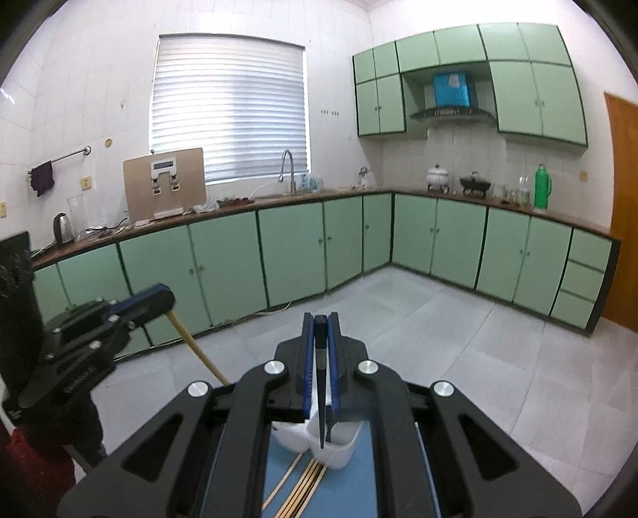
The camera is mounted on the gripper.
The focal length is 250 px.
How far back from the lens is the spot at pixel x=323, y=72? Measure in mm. 2007mm
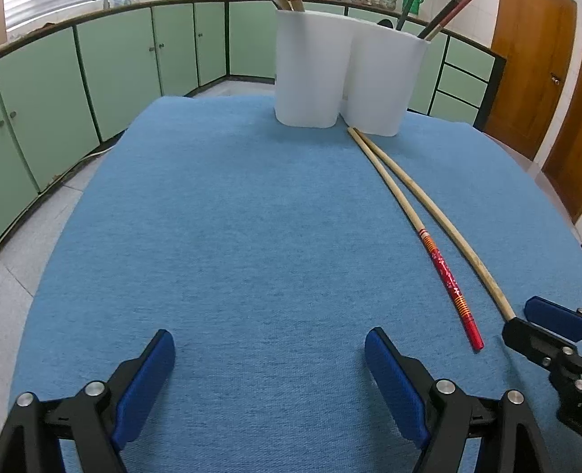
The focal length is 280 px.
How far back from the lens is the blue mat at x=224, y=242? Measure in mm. 157mm
